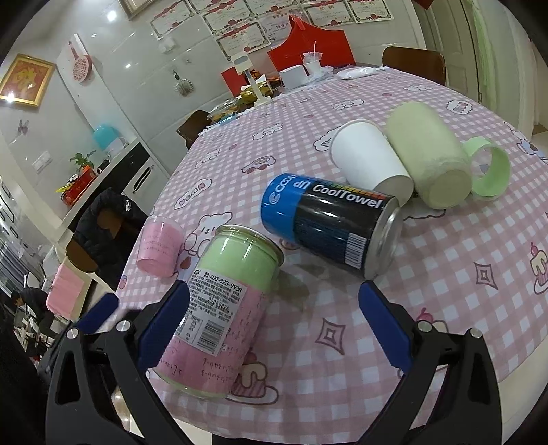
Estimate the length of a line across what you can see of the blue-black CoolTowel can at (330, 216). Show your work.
Real size: about 5.7 cm
Endpoints: (313, 253), (346, 185)
Size in the image = sqrt((346 - 313)^2 + (253 - 185)^2) = 76 px
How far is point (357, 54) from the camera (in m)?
0.899
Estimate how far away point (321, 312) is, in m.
0.158
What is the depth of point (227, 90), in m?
1.091
